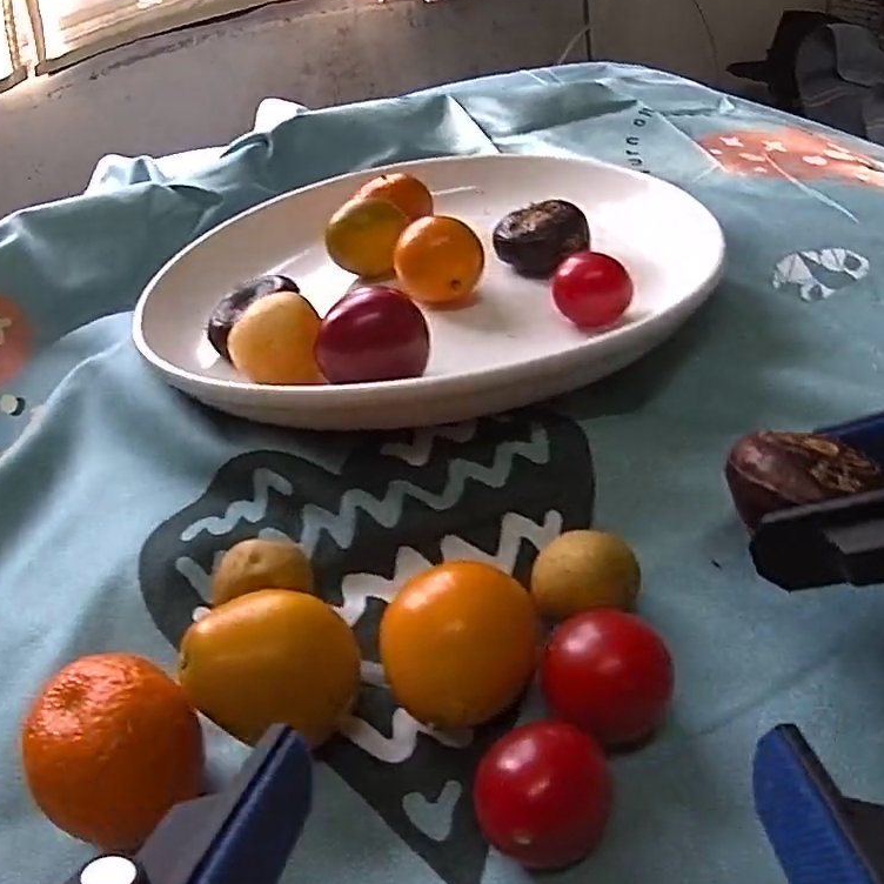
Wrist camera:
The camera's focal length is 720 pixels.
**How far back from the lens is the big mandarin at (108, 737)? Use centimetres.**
About 12.8cm

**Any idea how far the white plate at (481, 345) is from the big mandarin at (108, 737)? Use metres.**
About 0.197m

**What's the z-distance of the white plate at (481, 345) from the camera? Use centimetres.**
About 27.2cm

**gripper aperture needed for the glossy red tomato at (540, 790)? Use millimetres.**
About 27mm

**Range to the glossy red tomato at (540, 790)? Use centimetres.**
About 13.1cm

